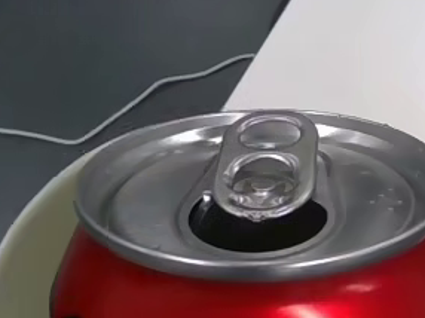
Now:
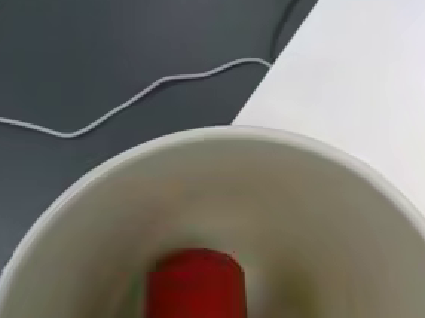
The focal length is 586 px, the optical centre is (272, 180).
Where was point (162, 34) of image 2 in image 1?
[159, 37]
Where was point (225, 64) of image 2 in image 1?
[222, 62]
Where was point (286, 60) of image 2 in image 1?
[269, 51]
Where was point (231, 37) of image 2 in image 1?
[226, 35]
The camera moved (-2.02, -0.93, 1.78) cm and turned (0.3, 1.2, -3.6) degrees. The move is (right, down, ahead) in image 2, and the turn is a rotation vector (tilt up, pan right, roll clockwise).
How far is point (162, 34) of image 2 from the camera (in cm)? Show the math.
Match in image 1: (159, 37)
Lens distortion: small
With the camera's turn undone = (159, 37) rotated by (-0.3, -1.2, 3.6) degrees = (156, 32)
Shift in x = 156 − 162 = -6 px, too small to triangulate
Depth by eye ≈ 136.9 cm
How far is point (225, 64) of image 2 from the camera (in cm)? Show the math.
Match in image 1: (222, 62)
Lens distortion: small
With the camera's turn undone = (222, 62) rotated by (-0.3, -1.2, 3.6) degrees = (217, 62)
Shift in x = 217 − 225 = -8 px, too small to triangulate
Depth by eye ≈ 136.1 cm
